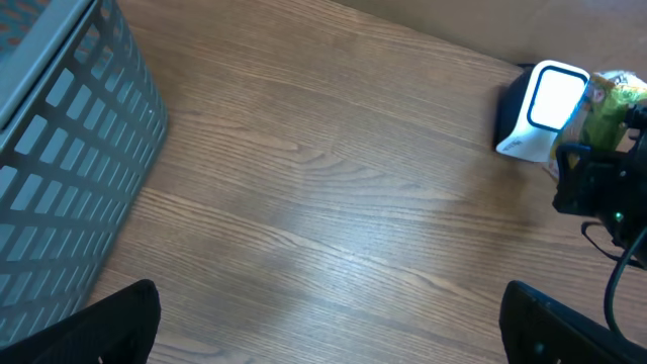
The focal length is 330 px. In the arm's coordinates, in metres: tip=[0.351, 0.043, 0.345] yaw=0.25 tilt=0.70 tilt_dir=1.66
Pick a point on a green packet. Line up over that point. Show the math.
Green packet: pixel (610, 106)
Spot straight below the gripper: (286, 270)
Error right in the image ≈ 0.318 m
Error up in the image ≈ 0.170 m
Image right, in the arm's axes = (cos(yaw), sin(yaw)) = (cos(0.25), sin(0.25)) = (0.969, 0.247)
Image up, in the arm's axes = (-sin(yaw), cos(yaw)) = (-0.247, 0.969)
Move = error right · image right + error up · image up = 0.318 · (0.969, 0.247) + 0.170 · (-0.247, 0.969) = (0.266, 0.243) m
Target = tip + move = (0.351, 0.043) + (0.266, 0.243) = (0.617, 0.286) m
Distance to move = √(0.266² + 0.243²) = 0.360 m
Lined up before the move (within 0.02 m)? 0.360 ≥ 0.02, so no
